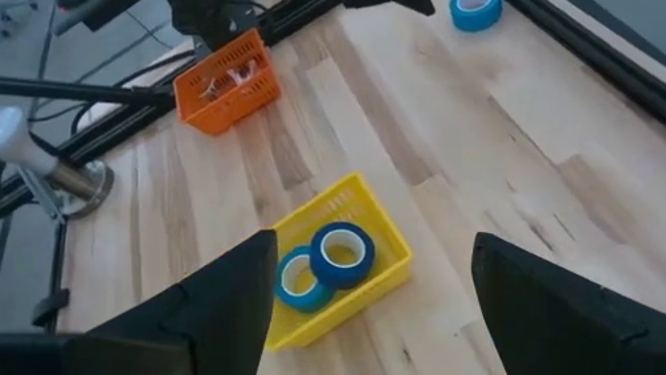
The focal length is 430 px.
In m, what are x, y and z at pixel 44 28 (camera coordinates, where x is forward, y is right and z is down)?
(3.790, -2.583, -1.425)

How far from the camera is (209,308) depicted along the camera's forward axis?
0.067 m

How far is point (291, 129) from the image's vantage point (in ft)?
1.910

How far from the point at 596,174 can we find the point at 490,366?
0.195 m

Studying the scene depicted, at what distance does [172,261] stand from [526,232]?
41.5cm

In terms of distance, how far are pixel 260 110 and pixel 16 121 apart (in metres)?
0.323

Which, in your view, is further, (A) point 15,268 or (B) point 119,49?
(B) point 119,49

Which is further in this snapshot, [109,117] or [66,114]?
[66,114]

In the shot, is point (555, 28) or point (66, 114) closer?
point (555, 28)

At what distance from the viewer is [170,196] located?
2.026ft

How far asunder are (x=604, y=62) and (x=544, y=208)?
0.165m

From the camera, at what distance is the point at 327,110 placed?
1.871ft

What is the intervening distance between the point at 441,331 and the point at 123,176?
552 mm

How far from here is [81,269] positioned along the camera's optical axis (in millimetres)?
618

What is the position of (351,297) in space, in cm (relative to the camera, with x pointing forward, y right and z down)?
(36.6, 1.6, 9.3)

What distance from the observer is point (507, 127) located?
1.462 ft

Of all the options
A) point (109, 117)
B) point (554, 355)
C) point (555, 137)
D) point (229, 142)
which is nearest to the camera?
point (554, 355)

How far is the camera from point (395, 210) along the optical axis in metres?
0.453

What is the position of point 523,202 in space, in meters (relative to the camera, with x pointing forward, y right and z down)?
(0.400, 0.179, 0.013)

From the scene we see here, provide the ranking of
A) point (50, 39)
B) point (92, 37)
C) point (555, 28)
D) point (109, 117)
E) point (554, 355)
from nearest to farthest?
point (554, 355)
point (555, 28)
point (109, 117)
point (92, 37)
point (50, 39)

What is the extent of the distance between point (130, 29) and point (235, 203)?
3.055 m

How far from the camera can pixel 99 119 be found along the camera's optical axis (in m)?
0.774

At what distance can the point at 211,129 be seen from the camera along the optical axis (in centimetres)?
62.5
